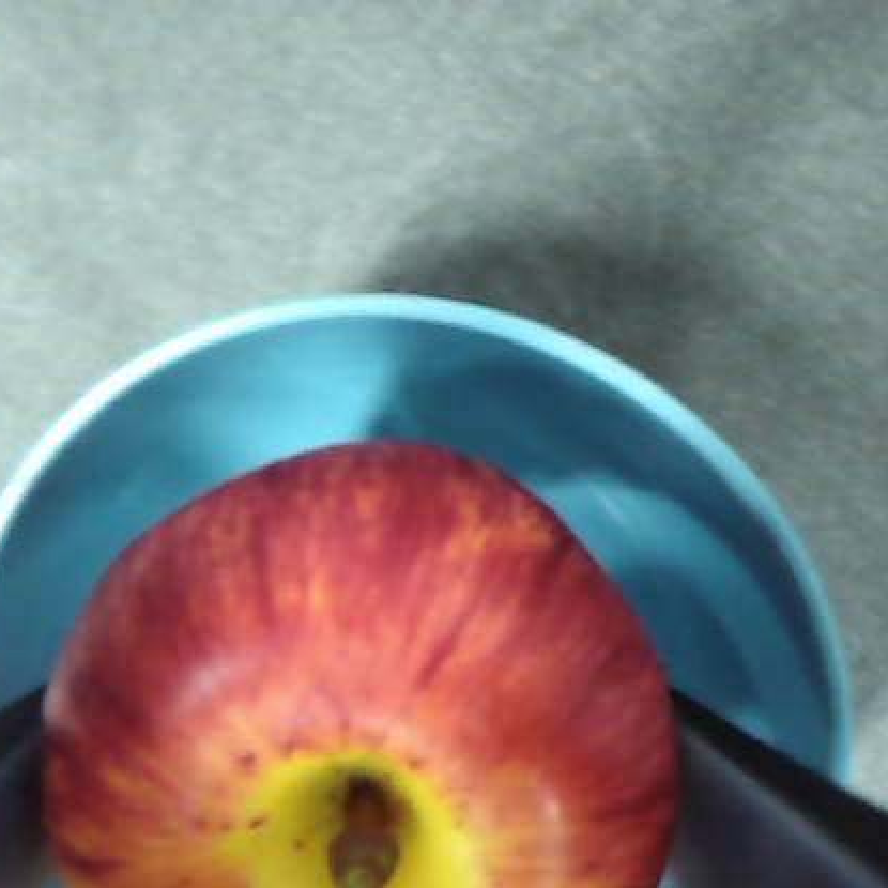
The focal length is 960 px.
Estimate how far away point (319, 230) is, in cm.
17.4
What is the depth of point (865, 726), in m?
0.177
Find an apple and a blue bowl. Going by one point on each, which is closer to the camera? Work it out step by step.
Apple: pixel (360, 707), depth ≈ 8.7 cm
Blue bowl: pixel (279, 379), depth ≈ 15.0 cm
Compare the depths: 8.7 < 15.0
Closer: apple
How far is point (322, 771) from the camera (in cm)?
9.0
